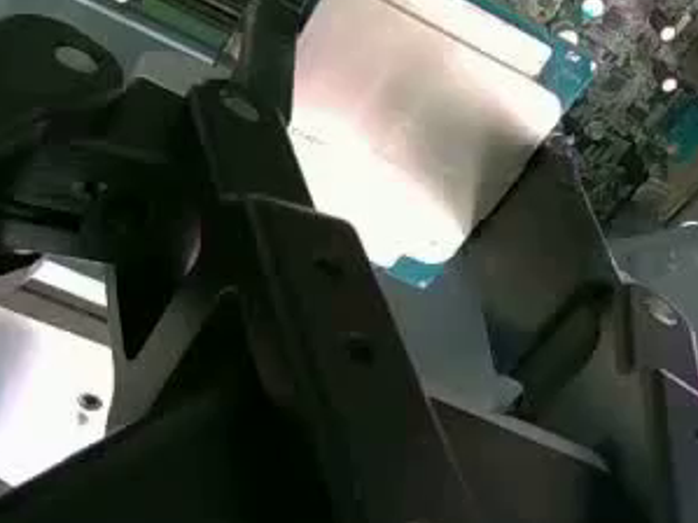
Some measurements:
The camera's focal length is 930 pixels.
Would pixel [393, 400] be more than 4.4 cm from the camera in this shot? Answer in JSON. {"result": true}
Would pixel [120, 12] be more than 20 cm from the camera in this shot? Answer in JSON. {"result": true}
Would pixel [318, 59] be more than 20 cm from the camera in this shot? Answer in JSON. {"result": false}
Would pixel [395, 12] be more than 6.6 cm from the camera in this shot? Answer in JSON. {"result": true}
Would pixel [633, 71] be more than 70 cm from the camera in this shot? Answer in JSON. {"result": false}
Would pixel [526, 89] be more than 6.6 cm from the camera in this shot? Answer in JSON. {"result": true}
